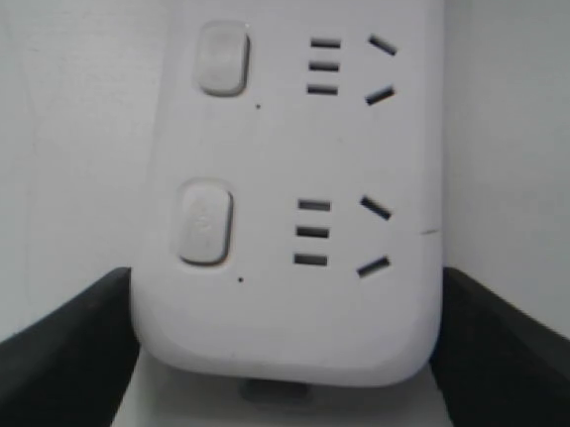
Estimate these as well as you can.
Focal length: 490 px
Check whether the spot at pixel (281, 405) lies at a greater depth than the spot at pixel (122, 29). Nope.
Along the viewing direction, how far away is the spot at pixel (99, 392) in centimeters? 10.2cm.
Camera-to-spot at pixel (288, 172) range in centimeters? 10.9cm.
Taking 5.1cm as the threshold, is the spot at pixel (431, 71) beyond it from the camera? Yep.
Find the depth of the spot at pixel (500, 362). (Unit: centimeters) 9.1cm.
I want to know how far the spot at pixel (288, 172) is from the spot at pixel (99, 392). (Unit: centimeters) 6.0cm.
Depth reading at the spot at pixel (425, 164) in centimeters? 11.2cm.
